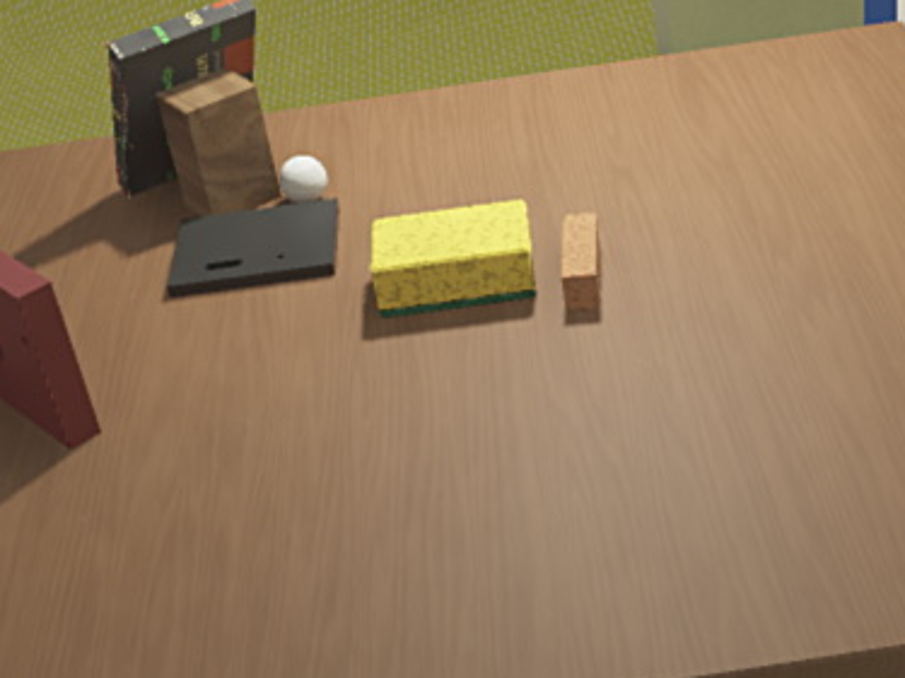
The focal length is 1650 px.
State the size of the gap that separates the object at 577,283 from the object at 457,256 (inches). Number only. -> 0.8
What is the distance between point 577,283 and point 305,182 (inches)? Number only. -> 10.3
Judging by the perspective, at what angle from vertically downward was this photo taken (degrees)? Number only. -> 57
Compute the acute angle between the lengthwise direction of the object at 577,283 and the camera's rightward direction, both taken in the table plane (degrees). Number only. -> 86
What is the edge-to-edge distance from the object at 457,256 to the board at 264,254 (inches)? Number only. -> 1.3
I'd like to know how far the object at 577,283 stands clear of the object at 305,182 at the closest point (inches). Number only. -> 8.0
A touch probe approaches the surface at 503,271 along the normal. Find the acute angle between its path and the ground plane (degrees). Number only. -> 0
